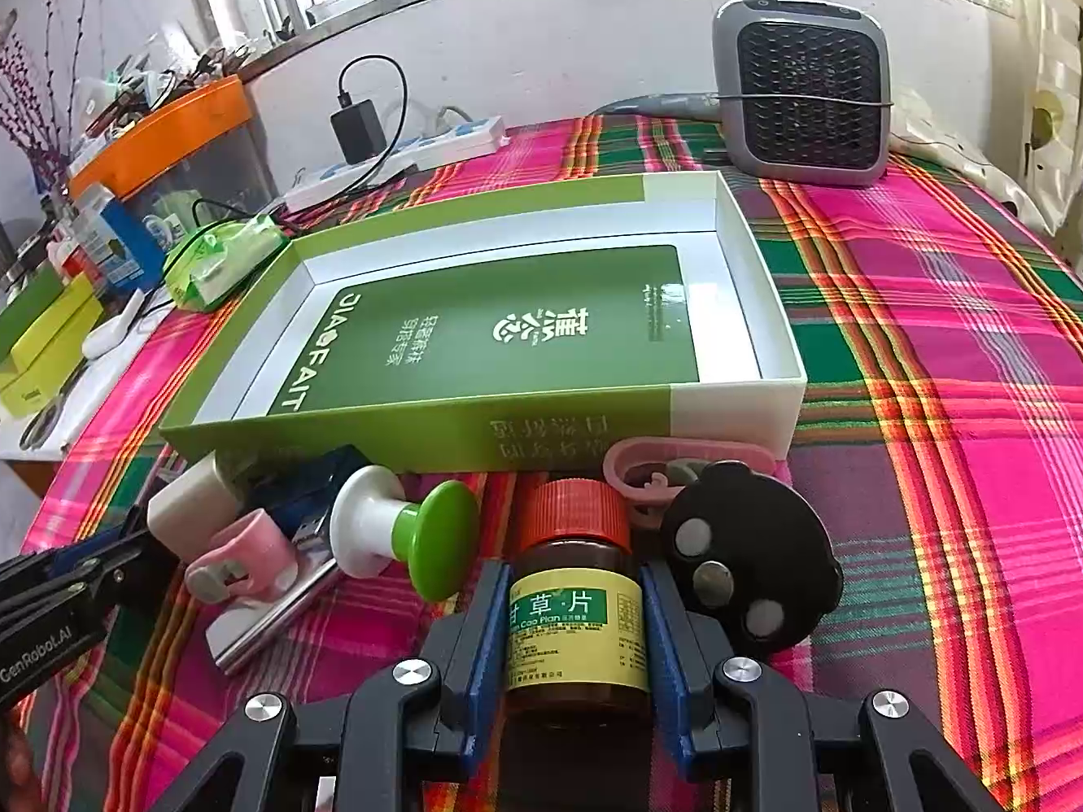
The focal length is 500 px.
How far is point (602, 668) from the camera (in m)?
0.089
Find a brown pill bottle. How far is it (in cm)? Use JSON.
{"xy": [575, 655], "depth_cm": 9.0}
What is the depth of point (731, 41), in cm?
21.9
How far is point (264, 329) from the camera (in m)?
0.226
